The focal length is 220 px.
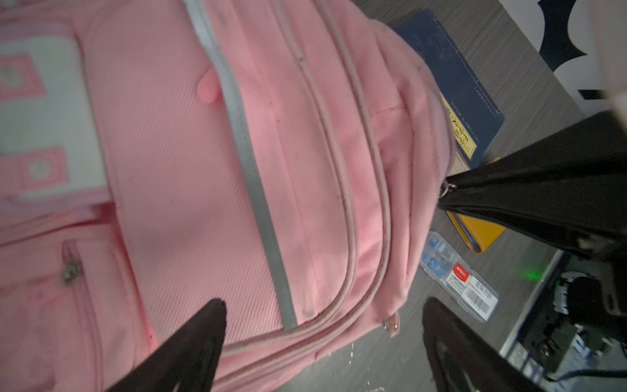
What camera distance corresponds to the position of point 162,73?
6.24 inches

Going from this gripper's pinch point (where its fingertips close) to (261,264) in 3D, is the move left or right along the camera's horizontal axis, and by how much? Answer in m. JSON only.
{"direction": "left", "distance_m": 0.039}

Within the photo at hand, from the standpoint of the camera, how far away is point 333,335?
156mm

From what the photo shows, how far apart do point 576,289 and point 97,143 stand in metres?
0.555

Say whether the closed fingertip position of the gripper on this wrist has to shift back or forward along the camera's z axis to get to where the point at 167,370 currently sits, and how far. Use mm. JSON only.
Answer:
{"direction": "back", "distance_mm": 32}

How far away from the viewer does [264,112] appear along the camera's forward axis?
136 millimetres

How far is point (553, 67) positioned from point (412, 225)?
513mm

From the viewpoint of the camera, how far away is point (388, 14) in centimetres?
30.2

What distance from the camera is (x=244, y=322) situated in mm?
146

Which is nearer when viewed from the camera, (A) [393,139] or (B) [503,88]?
(A) [393,139]

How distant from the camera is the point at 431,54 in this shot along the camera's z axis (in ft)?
0.930

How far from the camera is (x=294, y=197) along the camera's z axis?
14.4 centimetres

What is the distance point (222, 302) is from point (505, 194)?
14.4 cm

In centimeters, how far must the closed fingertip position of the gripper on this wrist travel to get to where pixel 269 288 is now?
6.3

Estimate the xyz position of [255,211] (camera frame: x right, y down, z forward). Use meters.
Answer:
(-0.042, 0.014, 0.140)

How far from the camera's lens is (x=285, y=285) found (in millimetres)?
145

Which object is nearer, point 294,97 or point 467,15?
point 294,97

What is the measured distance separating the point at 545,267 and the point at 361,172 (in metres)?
0.374

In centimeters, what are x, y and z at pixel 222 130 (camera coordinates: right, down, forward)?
(-6.9, -3.8, 15.4)

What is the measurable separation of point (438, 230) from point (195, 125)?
11.61 inches

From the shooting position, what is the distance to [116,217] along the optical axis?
6.29 inches

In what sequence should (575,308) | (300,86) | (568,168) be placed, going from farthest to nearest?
(575,308), (300,86), (568,168)

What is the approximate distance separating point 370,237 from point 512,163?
0.284 ft

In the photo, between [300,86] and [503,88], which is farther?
[503,88]

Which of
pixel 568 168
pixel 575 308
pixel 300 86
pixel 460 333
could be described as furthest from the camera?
pixel 575 308

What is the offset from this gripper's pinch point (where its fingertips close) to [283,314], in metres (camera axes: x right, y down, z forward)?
(-0.024, 0.028, 0.052)

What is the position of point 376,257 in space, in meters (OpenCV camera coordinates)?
(0.039, 0.045, 0.154)
